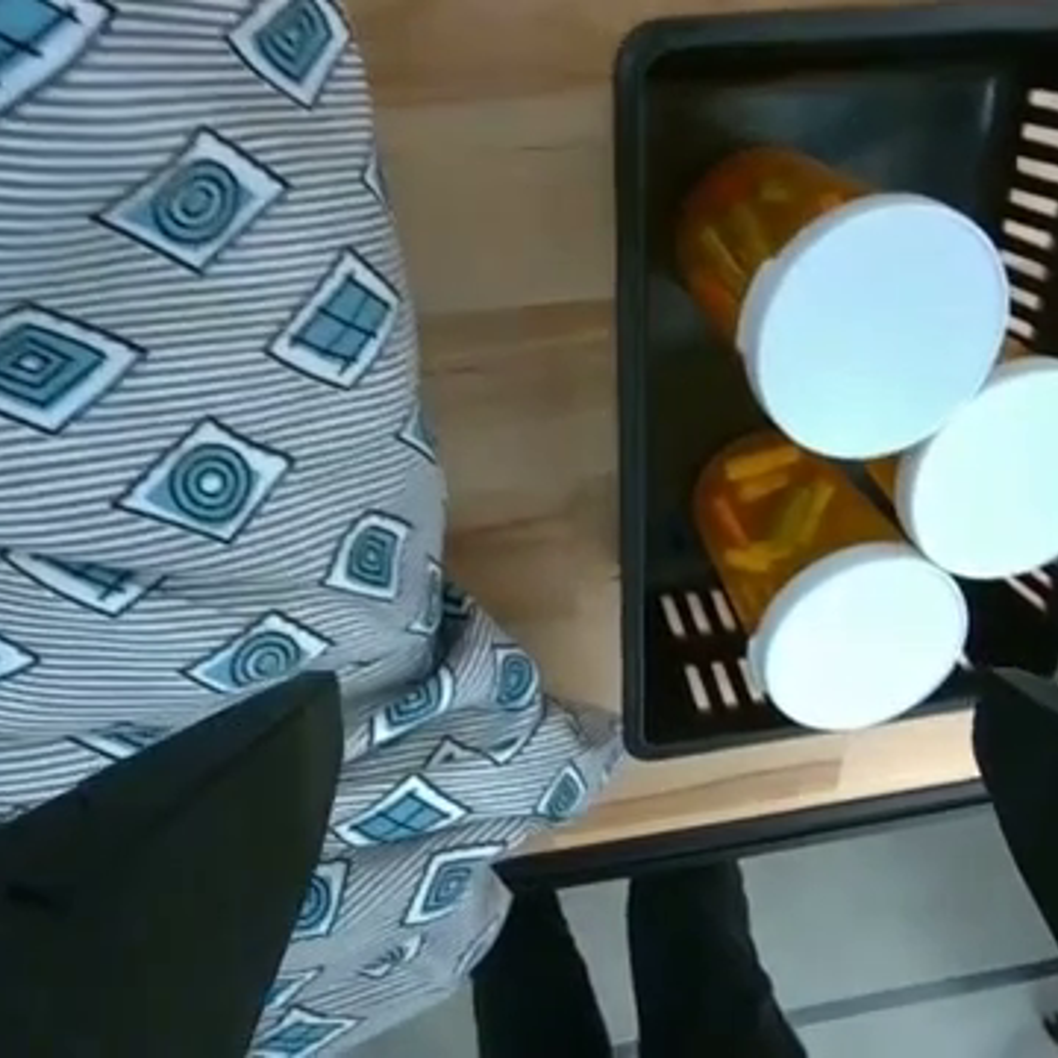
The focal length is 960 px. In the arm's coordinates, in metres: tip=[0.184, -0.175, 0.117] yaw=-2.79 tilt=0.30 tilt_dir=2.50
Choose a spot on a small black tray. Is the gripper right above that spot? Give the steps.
Small black tray: at (1044, 113)
Where the gripper would land: (530, 311)
Gap right in the picture ~ 0.106 m
Gap up in the picture ~ 0.040 m
Picture right, in the arm's axes = (cos(yaw), sin(yaw)) = (cos(-2.79), sin(-2.79)) = (-0.939, -0.344)
Picture up, in the arm's axes = (-sin(yaw), cos(yaw)) = (0.344, -0.939)
Move = gap right * picture right + gap up * picture up = 0.106 * (-0.939, -0.344) + 0.040 * (0.344, -0.939) = (-0.086, -0.074) m
Target = tip + move = (0.184, -0.175) + (-0.086, -0.074) = (0.098, -0.249) m
Distance to move = sqrt((-0.086)**2 + (-0.074)**2) = 0.113 m
Lined up (within 0.02 m)? 0.113 >= 0.02, so no
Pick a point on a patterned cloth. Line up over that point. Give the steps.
Patterned cloth: at (24, 310)
Where the gripper would land: (530, 311)
Gap right in the picture ~ -0.067 m
Gap up in the picture ~ 0.040 m
Picture right, in the arm's axes = (cos(yaw), sin(yaw)) = (cos(-2.79), sin(-2.79)) = (-0.939, -0.344)
Picture up, in the arm's axes = (-sin(yaw), cos(yaw)) = (0.344, -0.939)
Move = gap right * picture right + gap up * picture up = -0.067 * (-0.939, -0.344) + 0.040 * (0.344, -0.939) = (0.077, -0.015) m
Target = tip + move = (0.184, -0.175) + (0.077, -0.015) = (0.261, -0.190) m
Distance to move = sqrt(0.077**2 + (-0.015)**2) = 0.078 m
Lined up before moving (within 0.02 m)? 0.078 >= 0.02, so no
